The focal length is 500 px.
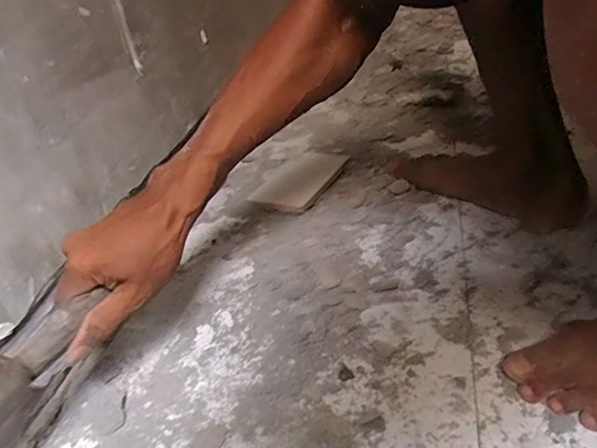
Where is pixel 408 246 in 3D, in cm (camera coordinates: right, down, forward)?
(12.6, 2.6, 57.4)

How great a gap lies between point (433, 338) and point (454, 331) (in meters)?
0.022

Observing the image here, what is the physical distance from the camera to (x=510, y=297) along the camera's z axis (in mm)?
495

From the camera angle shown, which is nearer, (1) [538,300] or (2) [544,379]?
(2) [544,379]

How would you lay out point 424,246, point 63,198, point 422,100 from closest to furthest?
point 63,198 < point 424,246 < point 422,100

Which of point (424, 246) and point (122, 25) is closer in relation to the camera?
point (122, 25)

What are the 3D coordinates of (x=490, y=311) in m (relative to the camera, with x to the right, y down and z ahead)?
(0.184, 0.084, 0.482)

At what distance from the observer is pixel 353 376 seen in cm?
43.9

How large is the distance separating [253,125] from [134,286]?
160mm

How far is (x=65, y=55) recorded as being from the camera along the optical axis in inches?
17.32

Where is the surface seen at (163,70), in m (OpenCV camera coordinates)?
(-0.162, -0.185, 0.603)

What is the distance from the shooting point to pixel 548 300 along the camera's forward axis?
0.483 meters

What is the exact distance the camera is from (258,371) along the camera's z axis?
17.93 inches

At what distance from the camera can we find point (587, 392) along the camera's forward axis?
1.276ft

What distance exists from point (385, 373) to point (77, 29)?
0.413 m

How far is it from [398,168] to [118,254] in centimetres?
44.4

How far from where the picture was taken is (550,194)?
60.6cm

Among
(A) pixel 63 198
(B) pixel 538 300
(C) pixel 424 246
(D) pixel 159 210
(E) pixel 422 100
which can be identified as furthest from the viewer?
(E) pixel 422 100

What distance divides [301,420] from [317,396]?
0.026 m

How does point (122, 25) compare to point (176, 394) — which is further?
point (122, 25)

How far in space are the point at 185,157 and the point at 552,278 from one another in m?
0.377

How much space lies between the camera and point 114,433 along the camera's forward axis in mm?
419

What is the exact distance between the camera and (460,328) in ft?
1.537
